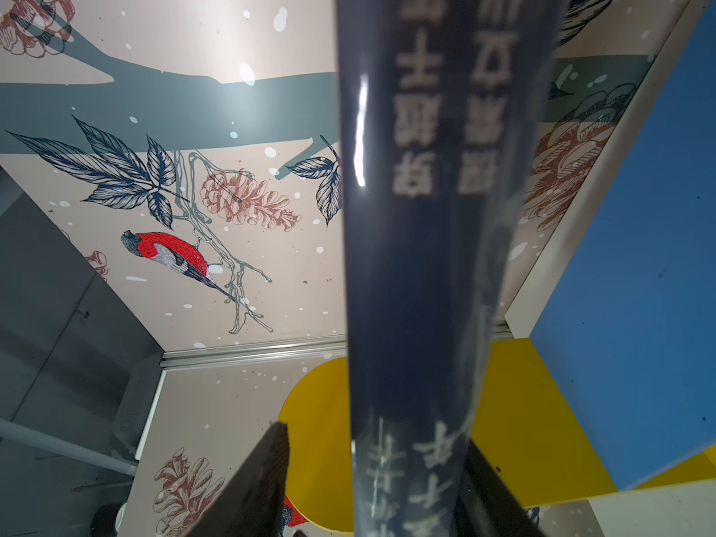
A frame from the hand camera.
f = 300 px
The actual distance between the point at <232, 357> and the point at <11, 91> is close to 24.8 inches.
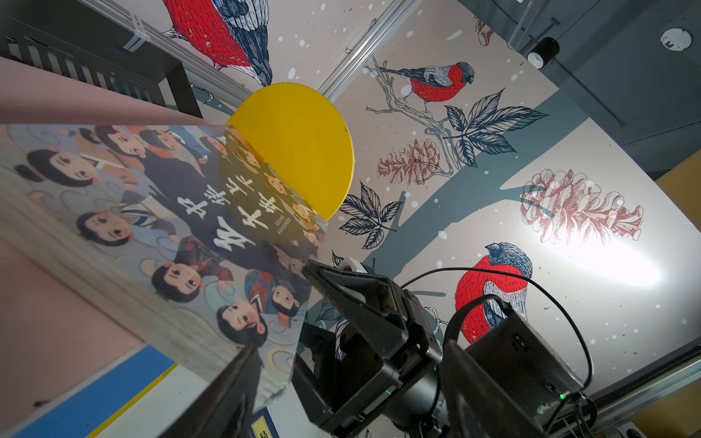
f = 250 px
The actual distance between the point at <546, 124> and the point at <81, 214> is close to 29.7 inches.
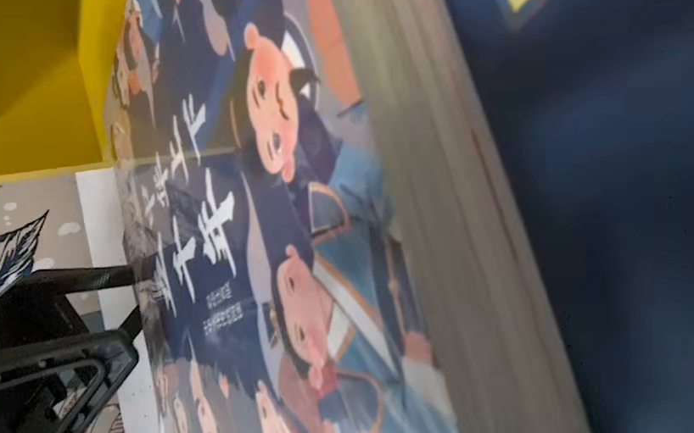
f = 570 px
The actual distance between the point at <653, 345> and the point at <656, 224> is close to 0.7 inches.
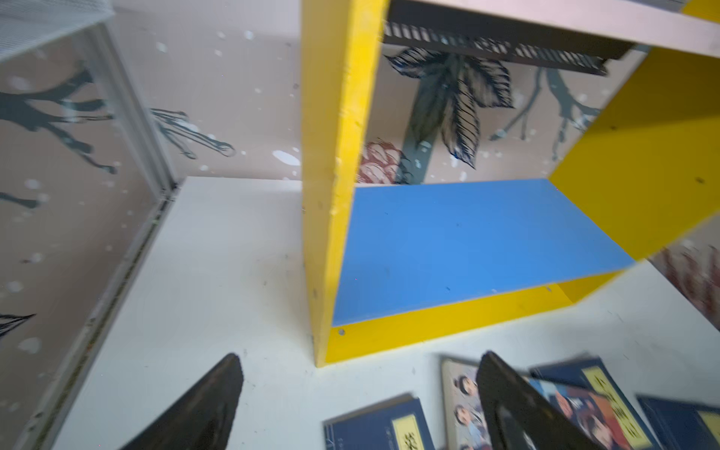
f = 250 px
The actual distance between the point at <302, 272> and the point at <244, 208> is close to 7.9 inches.
